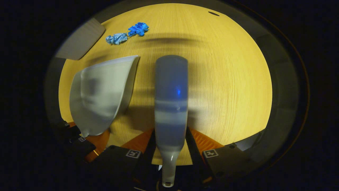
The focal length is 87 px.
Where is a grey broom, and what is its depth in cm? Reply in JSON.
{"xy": [171, 90], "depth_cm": 8.1}
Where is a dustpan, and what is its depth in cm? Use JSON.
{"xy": [100, 93], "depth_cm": 13.7}
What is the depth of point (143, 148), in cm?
8.4
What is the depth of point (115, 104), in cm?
13.9
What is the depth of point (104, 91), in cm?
13.7
